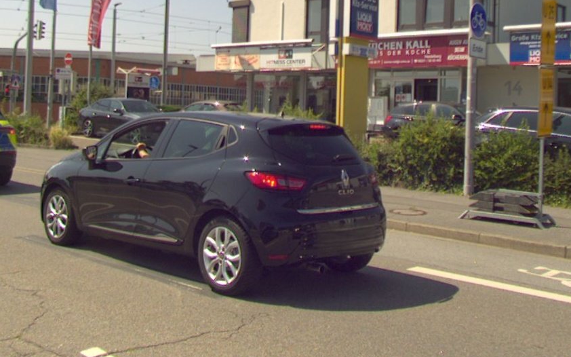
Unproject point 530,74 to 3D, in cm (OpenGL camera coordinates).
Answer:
(883, 369, -2484)

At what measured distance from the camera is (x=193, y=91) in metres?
62.7

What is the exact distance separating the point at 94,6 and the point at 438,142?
18.1 m

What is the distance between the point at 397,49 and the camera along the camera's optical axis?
25458 millimetres

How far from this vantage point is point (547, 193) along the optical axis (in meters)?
11.2

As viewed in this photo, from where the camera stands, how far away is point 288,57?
95.4ft

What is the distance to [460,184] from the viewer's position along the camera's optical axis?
12.0 metres

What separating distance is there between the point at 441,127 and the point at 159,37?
1015 inches

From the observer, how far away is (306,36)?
31.5m

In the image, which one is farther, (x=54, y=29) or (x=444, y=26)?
(x=444, y=26)

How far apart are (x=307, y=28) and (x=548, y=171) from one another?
21.7 meters

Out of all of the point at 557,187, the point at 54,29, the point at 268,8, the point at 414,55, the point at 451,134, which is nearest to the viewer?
the point at 557,187

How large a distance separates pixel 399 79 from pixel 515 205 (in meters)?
18.2

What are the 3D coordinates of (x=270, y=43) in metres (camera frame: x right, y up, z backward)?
(-0.72, 6.48, -33.00)

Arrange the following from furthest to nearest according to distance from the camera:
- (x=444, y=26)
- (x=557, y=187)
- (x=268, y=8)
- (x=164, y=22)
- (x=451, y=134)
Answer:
(x=268, y=8) > (x=164, y=22) > (x=444, y=26) > (x=451, y=134) > (x=557, y=187)

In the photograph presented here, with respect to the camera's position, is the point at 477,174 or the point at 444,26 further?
the point at 444,26

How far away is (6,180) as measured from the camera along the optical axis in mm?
11802

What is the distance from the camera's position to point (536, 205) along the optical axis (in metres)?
9.22

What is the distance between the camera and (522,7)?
28.5 meters

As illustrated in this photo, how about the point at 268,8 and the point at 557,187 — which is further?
the point at 268,8

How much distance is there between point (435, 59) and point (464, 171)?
1329 cm

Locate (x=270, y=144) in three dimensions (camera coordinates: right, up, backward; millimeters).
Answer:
(-122, 262, -5245)

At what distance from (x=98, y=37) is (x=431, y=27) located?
13372mm
